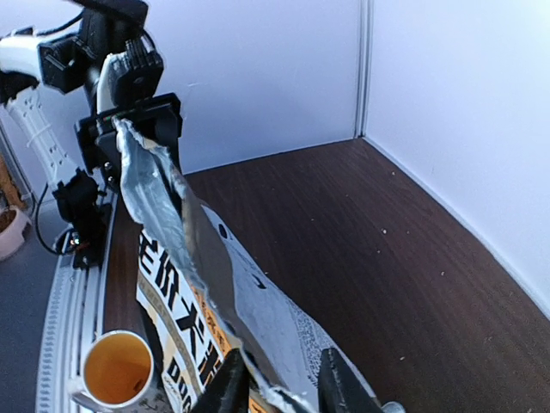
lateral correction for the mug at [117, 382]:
left
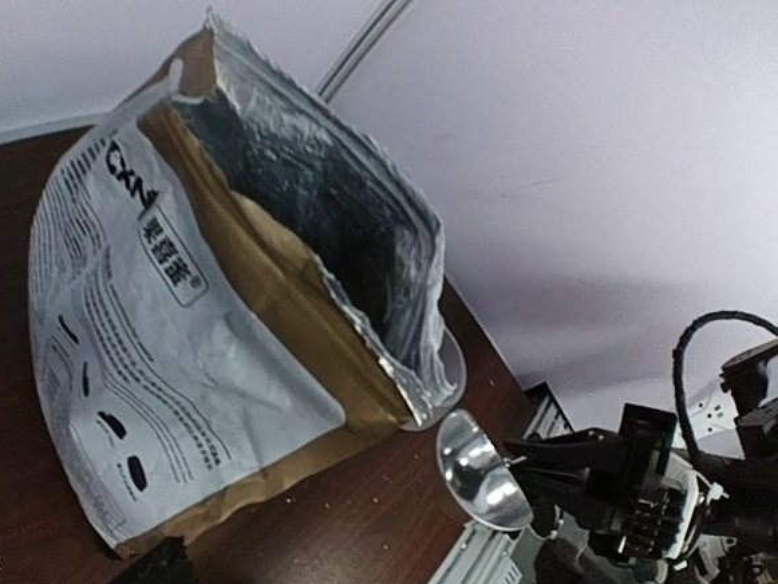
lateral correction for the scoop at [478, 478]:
right
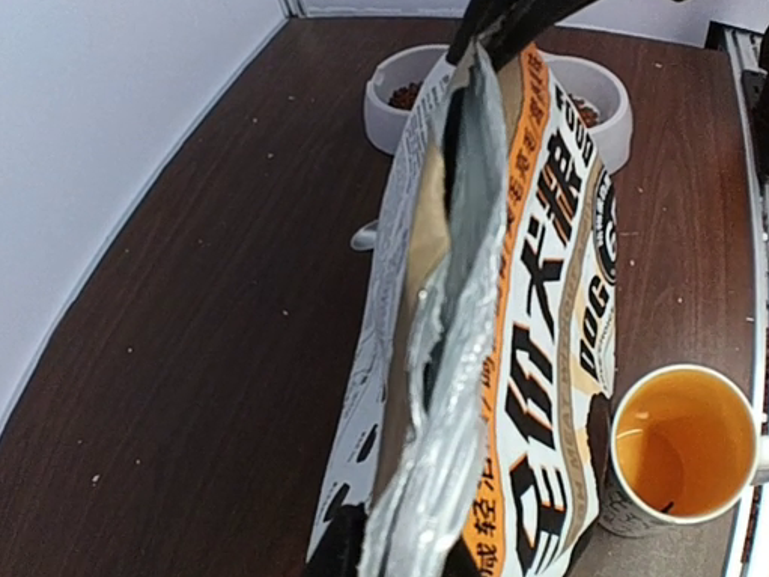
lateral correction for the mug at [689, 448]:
right
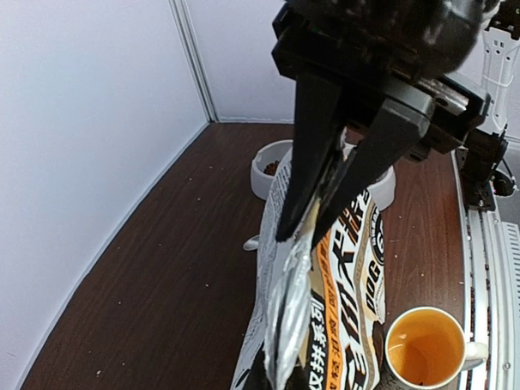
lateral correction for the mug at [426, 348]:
right
